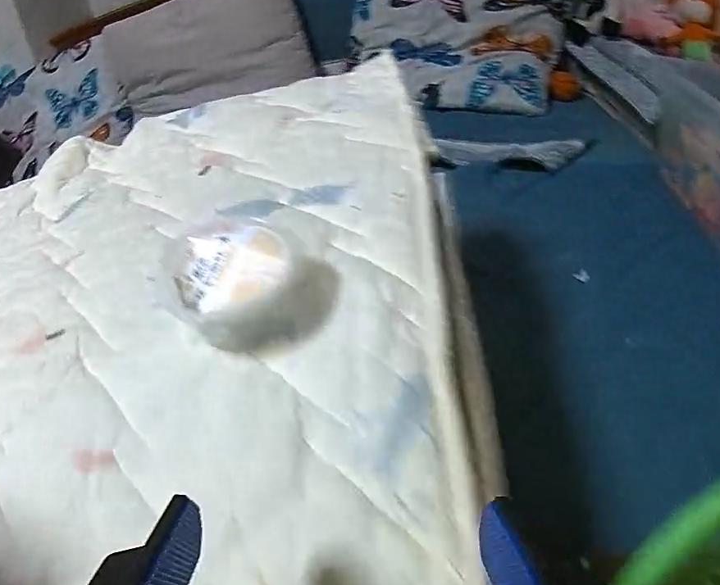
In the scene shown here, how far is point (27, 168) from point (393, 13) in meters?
1.277

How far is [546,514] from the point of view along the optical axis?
447 mm

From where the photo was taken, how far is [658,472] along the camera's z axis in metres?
0.453

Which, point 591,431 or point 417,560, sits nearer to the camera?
point 417,560

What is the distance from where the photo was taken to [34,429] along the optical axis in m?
0.211

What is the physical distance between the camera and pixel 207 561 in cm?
15.2

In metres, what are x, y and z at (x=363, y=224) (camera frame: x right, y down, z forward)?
(0.002, -0.040, 0.293)

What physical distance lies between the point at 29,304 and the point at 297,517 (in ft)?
0.853

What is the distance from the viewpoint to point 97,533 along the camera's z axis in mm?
164

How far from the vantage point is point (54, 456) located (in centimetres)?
19.6

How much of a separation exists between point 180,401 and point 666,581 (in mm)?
226

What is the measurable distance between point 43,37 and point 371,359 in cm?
217.1

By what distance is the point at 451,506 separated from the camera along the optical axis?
0.158 meters

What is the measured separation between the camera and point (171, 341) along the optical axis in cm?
24.3

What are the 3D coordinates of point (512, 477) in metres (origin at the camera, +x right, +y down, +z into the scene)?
(0.161, 0.188, 0.485)

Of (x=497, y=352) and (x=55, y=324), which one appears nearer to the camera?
(x=55, y=324)

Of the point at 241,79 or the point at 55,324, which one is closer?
the point at 55,324

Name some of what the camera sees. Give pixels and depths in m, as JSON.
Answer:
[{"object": "cup", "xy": [237, 277], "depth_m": 0.227}]
